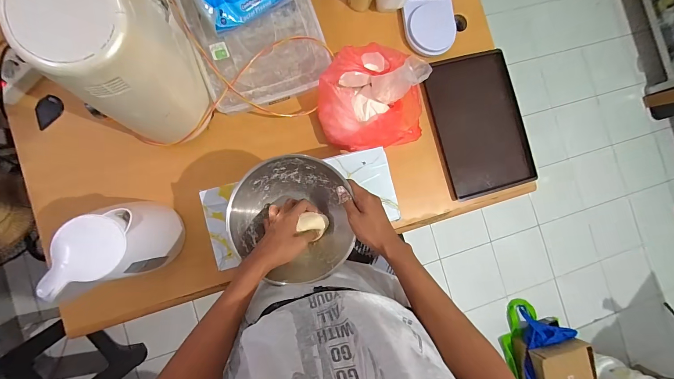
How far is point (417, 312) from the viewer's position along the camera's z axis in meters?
0.434

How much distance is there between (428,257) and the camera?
1.528 metres

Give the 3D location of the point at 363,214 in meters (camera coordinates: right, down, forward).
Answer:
(0.044, 0.042, 0.498)

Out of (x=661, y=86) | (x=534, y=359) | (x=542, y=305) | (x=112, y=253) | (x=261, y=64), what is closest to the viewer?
(x=112, y=253)

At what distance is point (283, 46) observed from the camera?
0.690 metres

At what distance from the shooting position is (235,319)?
0.423m

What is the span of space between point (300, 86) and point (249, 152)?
0.727 feet

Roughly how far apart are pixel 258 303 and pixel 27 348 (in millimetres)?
1145

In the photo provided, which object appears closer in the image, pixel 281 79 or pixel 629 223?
pixel 281 79

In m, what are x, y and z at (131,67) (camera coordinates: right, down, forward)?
(-0.282, -0.168, 0.410)

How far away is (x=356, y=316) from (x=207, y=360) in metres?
0.205

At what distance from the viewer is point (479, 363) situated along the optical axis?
0.373 m

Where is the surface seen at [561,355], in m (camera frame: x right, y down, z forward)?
(1.066, 0.787, 1.420)

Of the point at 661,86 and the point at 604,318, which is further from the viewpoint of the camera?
the point at 661,86

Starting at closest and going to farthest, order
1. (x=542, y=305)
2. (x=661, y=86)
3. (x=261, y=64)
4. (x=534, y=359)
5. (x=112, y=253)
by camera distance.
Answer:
(x=112, y=253) < (x=261, y=64) < (x=534, y=359) < (x=542, y=305) < (x=661, y=86)

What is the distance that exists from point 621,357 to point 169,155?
2.469 meters

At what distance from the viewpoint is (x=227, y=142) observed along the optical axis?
2.452 ft

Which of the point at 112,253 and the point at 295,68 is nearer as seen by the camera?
the point at 112,253

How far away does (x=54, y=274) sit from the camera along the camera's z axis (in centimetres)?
46.3

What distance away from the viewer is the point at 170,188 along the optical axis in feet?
2.288

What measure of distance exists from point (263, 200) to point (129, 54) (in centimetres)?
30.0

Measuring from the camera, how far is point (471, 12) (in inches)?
33.00

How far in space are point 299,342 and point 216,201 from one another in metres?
0.341
